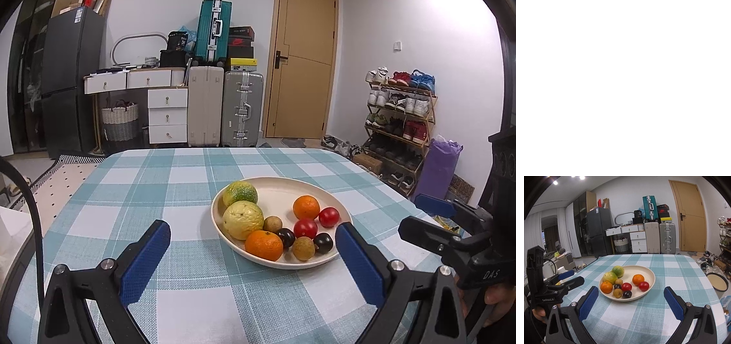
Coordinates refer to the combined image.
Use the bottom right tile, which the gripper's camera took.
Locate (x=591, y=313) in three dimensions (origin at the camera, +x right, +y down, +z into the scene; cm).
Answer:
(-11.6, 14.0, 18.0)

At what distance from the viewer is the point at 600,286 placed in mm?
256

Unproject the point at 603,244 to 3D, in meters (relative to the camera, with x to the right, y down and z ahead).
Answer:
(-0.756, -0.571, 2.048)

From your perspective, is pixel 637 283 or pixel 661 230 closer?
pixel 637 283

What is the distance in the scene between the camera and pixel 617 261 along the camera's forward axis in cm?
51.6

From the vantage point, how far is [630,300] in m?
0.195

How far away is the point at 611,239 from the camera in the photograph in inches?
83.81

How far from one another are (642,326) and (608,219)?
8.190ft

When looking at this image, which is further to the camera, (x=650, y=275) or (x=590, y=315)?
(x=650, y=275)

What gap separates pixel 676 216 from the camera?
1.557 metres

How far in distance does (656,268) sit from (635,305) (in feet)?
0.729

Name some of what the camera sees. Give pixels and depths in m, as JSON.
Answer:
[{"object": "yellow-green fruit", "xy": [610, 277], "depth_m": 0.272}, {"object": "green fruit", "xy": [618, 271], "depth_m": 0.314}, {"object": "plate", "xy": [648, 272], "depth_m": 0.313}, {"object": "red tomato", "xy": [644, 286], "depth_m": 0.233}, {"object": "worktop", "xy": [673, 269], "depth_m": 0.338}]

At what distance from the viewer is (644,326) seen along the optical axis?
13.9cm

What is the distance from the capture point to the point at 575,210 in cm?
186.3

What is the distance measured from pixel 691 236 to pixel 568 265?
2.944 metres

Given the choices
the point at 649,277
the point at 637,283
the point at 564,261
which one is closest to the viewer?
the point at 637,283

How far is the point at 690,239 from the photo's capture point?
168.5 cm

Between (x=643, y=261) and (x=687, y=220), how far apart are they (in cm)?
214.3
